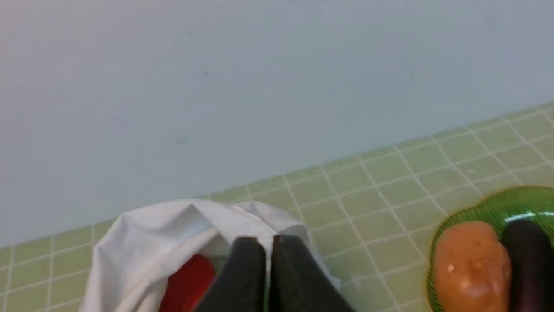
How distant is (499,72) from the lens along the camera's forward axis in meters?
0.698

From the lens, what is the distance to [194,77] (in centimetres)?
58.4

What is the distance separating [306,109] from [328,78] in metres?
0.044

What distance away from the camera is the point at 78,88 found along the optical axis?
0.557 m

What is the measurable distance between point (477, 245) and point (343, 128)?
0.242 meters

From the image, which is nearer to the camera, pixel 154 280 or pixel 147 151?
pixel 154 280

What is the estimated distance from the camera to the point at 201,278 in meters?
0.473

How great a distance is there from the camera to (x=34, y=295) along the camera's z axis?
58.7 centimetres

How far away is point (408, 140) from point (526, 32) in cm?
18.4

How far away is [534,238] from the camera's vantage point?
0.514 meters

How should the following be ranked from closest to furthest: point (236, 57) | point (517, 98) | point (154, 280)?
1. point (154, 280)
2. point (236, 57)
3. point (517, 98)

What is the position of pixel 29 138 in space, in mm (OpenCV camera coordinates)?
(-255, -18, 577)

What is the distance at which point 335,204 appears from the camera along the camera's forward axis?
25.35 inches

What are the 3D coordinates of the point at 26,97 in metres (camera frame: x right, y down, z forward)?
(-0.246, -0.058, 0.548)

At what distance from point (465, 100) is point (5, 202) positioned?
1.811 feet

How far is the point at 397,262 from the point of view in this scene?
1.866ft

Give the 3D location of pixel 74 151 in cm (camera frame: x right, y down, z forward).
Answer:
(-21.7, -0.4, 60.2)

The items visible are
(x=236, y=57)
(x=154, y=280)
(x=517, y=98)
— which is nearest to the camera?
(x=154, y=280)

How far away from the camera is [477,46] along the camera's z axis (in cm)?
66.4

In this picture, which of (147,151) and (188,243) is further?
(147,151)

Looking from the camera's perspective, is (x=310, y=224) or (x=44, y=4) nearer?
(x=44, y=4)

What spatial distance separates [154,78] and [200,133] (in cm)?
8.8
